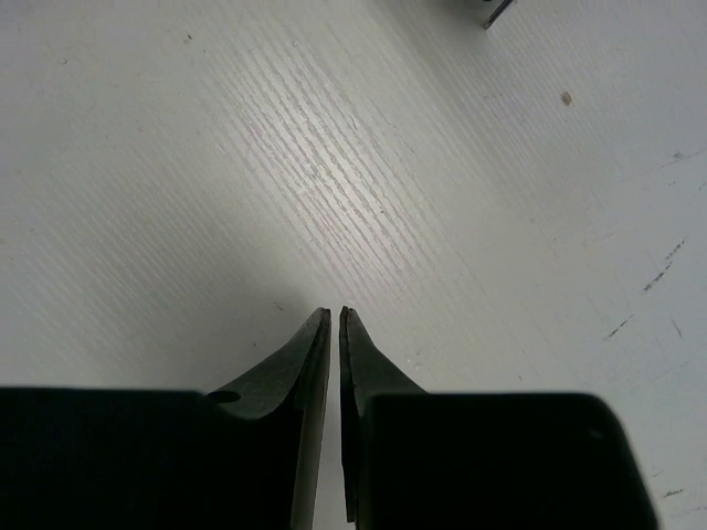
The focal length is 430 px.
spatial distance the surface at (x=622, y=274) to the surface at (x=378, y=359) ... 195 mm
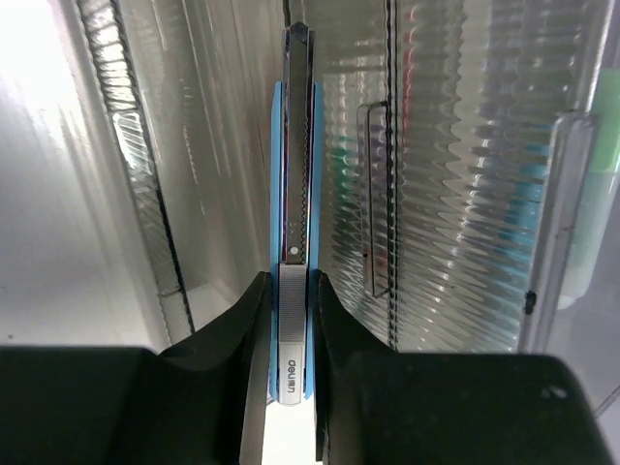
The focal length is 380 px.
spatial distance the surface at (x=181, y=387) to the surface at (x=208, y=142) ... 165 mm
